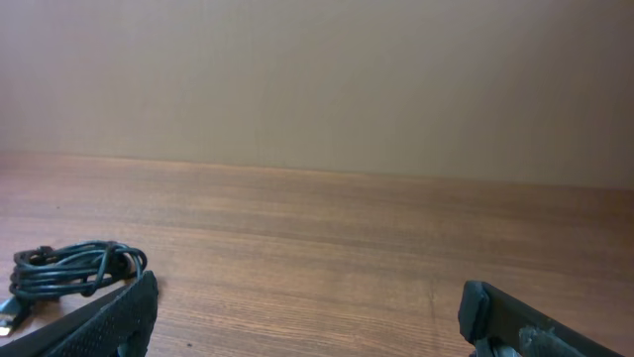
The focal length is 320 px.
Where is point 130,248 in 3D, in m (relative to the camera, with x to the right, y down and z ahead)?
(-0.200, 0.077, 0.348)

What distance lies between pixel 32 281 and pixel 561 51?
754 mm

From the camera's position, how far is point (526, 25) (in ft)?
1.61

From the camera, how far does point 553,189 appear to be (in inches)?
22.48

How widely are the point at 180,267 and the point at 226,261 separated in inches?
2.08

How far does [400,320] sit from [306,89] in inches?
16.29

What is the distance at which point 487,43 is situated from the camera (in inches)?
20.07

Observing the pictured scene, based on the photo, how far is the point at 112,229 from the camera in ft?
1.48

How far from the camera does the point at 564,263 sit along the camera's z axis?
1.284ft

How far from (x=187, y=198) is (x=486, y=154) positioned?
1.750ft

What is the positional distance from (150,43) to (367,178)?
47.5 centimetres

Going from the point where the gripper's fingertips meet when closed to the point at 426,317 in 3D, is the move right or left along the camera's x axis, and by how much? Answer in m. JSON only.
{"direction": "right", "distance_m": 0.112}

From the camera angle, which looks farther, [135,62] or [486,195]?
[135,62]

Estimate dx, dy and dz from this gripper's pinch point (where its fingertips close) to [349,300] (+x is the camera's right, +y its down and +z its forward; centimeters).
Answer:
(3.7, 9.5, 24.2)

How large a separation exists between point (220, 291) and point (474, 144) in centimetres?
49.0

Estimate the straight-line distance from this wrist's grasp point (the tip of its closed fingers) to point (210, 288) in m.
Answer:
0.29

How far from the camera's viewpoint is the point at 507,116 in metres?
0.55

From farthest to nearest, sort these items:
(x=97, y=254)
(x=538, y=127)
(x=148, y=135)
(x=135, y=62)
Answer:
(x=148, y=135) → (x=135, y=62) → (x=538, y=127) → (x=97, y=254)

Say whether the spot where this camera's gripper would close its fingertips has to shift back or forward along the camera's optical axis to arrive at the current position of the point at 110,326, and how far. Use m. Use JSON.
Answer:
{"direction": "back", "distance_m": 0.021}

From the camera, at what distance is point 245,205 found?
51.4 cm

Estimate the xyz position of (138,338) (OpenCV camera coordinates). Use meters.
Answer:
(-0.047, 0.043, 0.085)

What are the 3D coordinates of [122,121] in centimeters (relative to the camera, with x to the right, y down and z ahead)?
(-40.0, -11.7, 66.6)

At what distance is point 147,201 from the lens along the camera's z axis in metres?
0.52

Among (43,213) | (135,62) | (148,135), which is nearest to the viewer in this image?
(43,213)

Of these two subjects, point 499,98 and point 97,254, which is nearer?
point 97,254

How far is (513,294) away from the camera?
34.6 cm

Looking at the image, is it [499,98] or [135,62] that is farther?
[135,62]
